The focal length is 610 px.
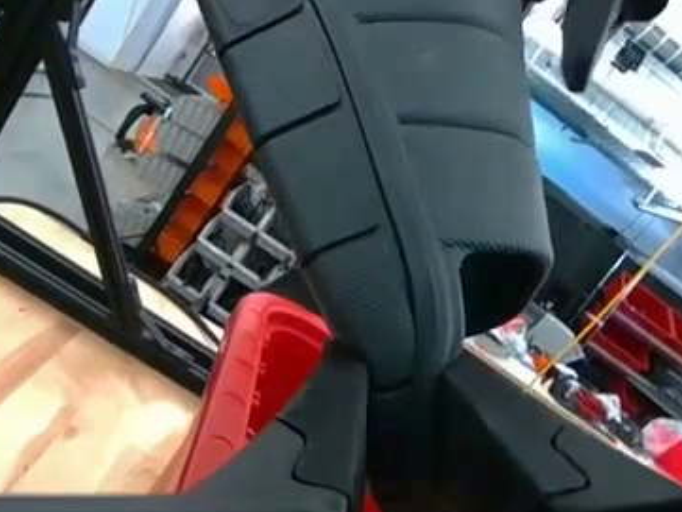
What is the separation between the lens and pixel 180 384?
64.0cm

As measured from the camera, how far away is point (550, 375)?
2661mm

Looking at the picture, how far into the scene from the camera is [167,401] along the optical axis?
603 mm

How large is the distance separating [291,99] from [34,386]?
490mm

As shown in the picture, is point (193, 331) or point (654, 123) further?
point (654, 123)

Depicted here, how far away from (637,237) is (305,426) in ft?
18.444

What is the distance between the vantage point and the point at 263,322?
33.3cm

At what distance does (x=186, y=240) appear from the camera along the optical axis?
2638 mm

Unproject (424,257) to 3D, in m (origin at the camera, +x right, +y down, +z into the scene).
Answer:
(0.013, 0.000, 0.094)

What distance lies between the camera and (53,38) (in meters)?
0.568

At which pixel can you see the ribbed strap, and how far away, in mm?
[412,129], 104 mm

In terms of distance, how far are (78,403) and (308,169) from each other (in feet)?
1.617

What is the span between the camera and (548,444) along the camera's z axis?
67mm

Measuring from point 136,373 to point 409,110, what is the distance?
57.4 cm

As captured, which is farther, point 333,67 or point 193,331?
point 193,331

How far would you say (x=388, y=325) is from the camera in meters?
0.094

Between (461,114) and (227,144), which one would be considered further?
(227,144)

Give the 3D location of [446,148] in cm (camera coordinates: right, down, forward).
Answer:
(1.8, -1.8, 10.5)
